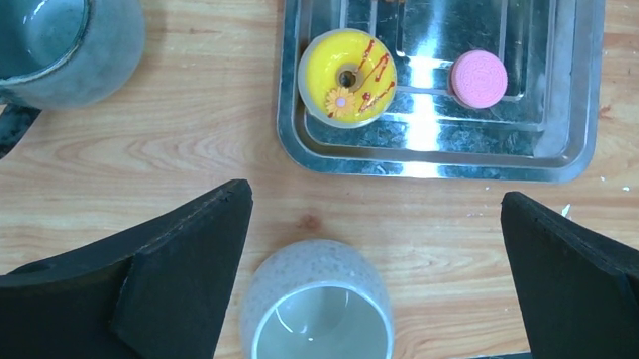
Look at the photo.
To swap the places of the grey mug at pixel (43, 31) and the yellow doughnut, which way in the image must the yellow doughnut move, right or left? Left.
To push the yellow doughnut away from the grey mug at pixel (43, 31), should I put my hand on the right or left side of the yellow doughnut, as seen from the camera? Left.
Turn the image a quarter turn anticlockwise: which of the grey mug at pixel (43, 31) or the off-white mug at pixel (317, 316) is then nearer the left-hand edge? The grey mug.
